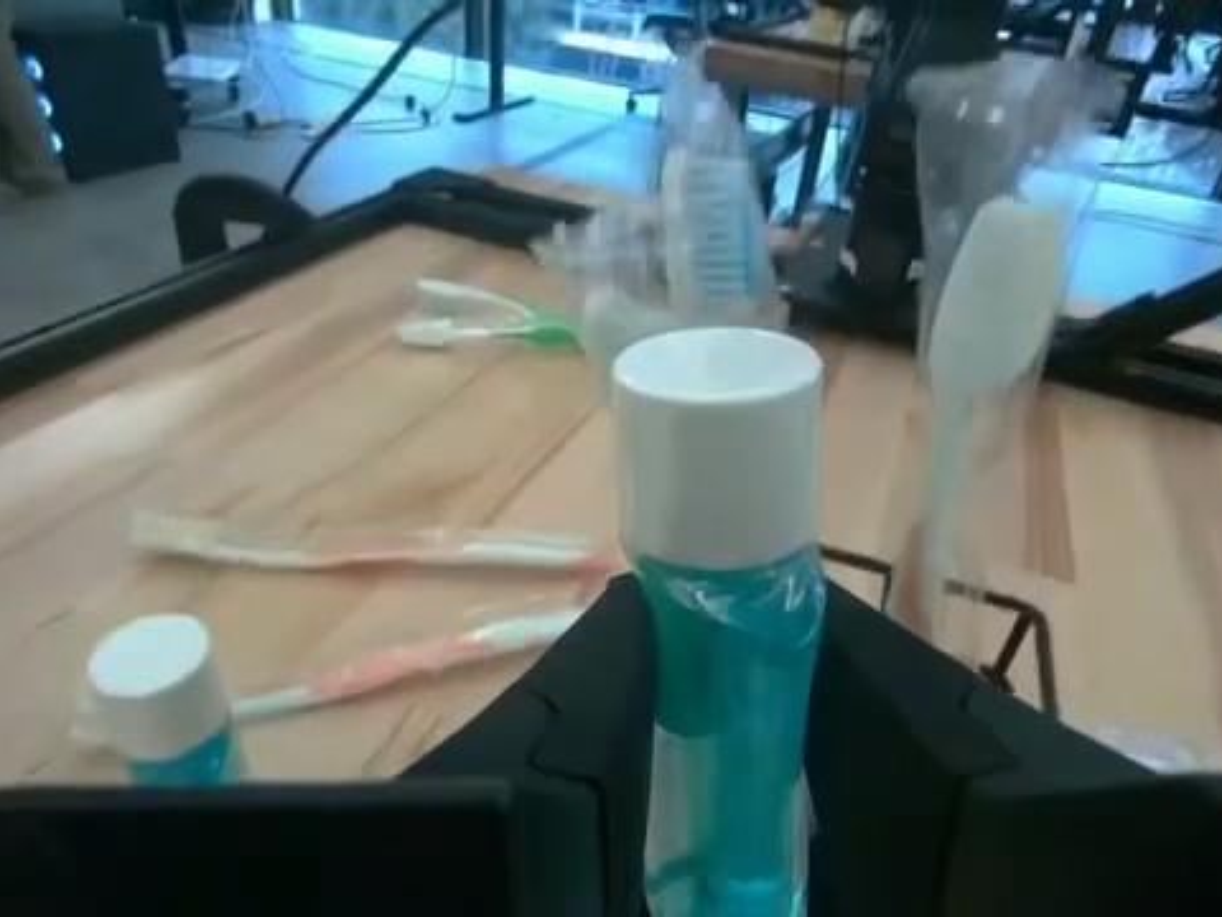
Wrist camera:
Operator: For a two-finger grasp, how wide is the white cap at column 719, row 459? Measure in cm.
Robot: 2.2
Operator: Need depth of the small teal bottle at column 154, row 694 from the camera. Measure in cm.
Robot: 15.7
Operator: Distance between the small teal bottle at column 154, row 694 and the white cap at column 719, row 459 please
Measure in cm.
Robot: 13.4
